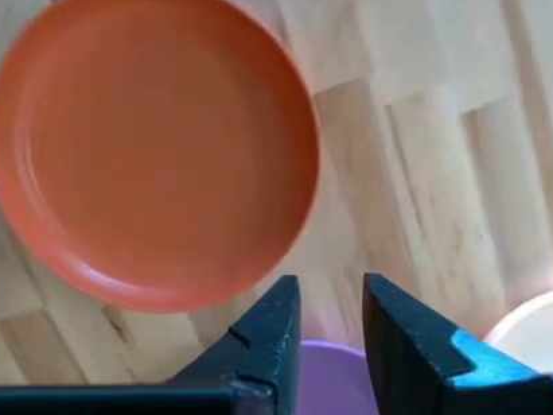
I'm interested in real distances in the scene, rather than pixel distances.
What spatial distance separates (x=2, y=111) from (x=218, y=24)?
0.138 m

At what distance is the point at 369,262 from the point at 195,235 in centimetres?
12.3

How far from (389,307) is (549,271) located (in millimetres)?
291

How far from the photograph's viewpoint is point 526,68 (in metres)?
0.285

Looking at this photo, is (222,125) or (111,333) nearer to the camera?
(222,125)

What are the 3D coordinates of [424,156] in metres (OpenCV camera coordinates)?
(0.101, -0.034, 0.295)

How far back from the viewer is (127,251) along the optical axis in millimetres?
299

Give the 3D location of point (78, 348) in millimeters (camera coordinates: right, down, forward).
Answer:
(-145, 103, 321)

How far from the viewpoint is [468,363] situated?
6.2 centimetres

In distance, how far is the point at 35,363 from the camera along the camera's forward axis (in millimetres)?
323

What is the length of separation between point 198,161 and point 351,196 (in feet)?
0.348

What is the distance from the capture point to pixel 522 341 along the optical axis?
1.043ft

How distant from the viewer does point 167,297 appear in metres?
0.291

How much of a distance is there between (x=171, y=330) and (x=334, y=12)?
24.4cm

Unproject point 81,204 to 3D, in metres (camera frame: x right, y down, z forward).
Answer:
(-0.129, -0.002, 0.294)

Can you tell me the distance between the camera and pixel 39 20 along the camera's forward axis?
25.1cm

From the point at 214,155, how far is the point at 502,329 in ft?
0.793

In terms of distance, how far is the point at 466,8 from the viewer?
278 mm

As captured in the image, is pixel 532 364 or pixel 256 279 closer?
pixel 256 279

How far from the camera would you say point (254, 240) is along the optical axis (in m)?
0.294
